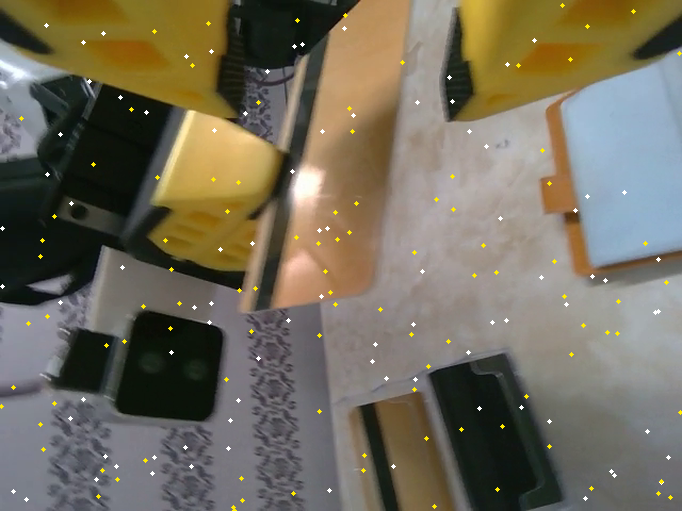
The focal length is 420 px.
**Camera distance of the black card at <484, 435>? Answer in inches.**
10.3 in

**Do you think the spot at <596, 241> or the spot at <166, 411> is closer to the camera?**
the spot at <166, 411>

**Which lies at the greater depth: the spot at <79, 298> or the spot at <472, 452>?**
the spot at <79, 298>

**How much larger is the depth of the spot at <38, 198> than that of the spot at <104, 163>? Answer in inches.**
1.8 in

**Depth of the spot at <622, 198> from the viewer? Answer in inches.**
7.8 in

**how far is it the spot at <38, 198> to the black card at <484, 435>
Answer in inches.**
11.3 in

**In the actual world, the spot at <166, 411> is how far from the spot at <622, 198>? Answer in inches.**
8.8 in

